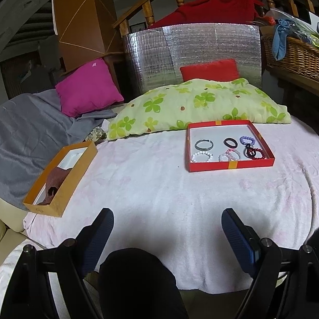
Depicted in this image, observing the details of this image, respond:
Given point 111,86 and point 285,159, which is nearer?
point 285,159

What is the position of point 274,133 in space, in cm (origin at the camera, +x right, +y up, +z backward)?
(48.1, 11.5, -52.9)

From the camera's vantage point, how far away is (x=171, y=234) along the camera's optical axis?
31.9 centimetres

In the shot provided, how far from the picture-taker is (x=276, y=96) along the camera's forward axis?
3.144ft

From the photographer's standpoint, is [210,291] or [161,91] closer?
[210,291]

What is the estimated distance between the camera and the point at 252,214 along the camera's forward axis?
30.0cm

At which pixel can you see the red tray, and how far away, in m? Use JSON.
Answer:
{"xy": [230, 165], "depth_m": 0.420}

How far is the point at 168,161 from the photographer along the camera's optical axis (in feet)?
1.695

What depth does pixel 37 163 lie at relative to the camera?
0.552 metres

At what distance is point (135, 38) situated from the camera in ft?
3.093

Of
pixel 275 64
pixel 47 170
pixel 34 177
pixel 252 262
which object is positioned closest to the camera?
pixel 252 262

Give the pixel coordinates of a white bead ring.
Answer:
[199,156]

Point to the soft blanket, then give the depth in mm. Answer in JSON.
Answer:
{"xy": [166, 186], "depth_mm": 430}

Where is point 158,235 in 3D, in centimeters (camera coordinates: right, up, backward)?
(-0.3, -16.9, -32.4)

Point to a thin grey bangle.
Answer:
(203,145)

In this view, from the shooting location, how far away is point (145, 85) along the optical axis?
3.927 feet

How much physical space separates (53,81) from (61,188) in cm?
437.4

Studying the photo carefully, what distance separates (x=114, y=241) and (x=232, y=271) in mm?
271

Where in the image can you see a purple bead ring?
[246, 140]

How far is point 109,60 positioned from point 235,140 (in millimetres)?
953

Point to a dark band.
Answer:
[230,142]

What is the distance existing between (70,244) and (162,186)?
0.372 metres

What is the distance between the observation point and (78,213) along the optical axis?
0.421m
